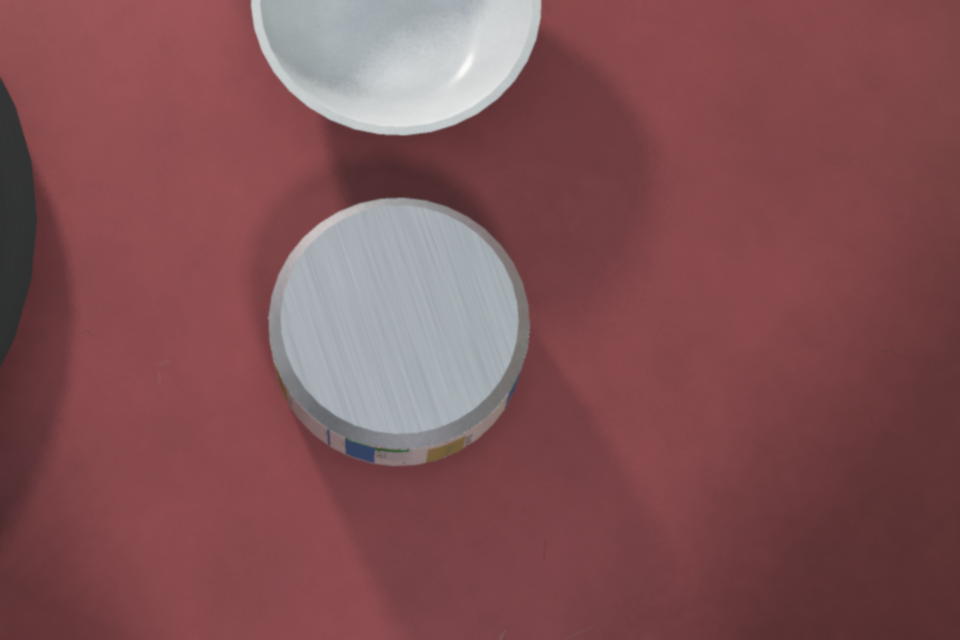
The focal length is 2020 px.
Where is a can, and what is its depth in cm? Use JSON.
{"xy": [398, 331], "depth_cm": 65.2}
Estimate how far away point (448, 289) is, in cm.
65.7
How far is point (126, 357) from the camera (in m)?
0.68
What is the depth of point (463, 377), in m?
0.65
